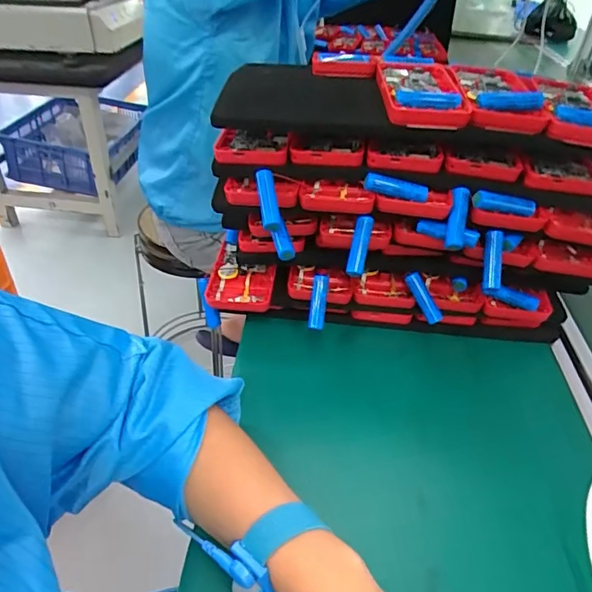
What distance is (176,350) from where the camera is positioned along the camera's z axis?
0.369m

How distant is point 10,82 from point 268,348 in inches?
59.13

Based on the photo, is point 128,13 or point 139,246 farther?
point 128,13

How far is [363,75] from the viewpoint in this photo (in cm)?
49.0

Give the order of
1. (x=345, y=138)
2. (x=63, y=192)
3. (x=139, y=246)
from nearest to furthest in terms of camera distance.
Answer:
(x=345, y=138) < (x=139, y=246) < (x=63, y=192)

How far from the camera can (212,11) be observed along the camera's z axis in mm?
688

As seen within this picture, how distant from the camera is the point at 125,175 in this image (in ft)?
6.509

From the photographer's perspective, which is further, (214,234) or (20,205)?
(20,205)

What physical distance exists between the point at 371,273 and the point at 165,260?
2.259 feet

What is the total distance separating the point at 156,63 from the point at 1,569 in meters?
0.847

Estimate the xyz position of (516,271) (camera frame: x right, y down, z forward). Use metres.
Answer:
(0.215, -0.024, 0.478)

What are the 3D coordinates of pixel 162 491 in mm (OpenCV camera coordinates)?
(-87, 127, 321)

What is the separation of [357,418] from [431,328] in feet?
0.406

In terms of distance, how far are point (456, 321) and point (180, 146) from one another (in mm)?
589

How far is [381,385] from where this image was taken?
469 mm

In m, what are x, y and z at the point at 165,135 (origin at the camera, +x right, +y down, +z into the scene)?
(-0.234, -0.289, 0.882)

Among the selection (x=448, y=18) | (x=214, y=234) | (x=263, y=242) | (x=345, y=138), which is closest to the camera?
(x=345, y=138)

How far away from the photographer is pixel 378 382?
47.0 cm

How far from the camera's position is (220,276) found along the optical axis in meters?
0.490

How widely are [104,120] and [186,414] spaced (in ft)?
7.505

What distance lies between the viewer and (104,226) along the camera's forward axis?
6.645ft

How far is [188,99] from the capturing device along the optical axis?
30.96 inches
